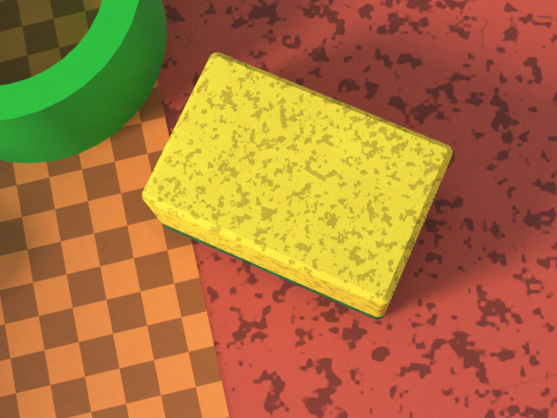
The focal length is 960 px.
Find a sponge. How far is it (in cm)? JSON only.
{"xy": [297, 184], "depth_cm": 30.8}
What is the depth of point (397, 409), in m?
0.330
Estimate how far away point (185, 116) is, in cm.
31.6
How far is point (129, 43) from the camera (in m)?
0.322
